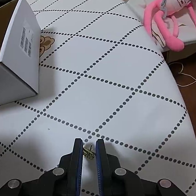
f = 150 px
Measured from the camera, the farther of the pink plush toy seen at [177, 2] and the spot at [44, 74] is the pink plush toy seen at [177, 2].
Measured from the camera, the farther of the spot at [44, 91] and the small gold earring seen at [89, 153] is the spot at [44, 91].
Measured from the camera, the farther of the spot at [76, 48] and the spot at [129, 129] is the spot at [76, 48].
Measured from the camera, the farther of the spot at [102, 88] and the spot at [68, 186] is the spot at [102, 88].
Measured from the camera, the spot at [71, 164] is 0.084 m away.
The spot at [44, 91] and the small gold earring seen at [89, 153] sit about 0.087 m from each other.
